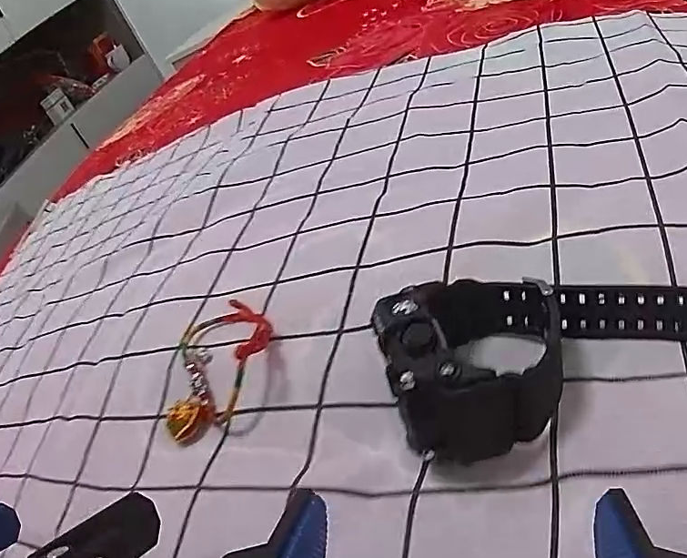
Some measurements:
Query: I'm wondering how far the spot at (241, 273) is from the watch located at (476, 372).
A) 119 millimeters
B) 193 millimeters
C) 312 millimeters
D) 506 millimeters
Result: B) 193 millimeters
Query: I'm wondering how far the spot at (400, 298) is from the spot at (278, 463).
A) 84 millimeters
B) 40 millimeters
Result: A) 84 millimeters
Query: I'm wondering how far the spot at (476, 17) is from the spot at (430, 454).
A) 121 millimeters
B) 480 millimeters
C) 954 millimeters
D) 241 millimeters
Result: B) 480 millimeters
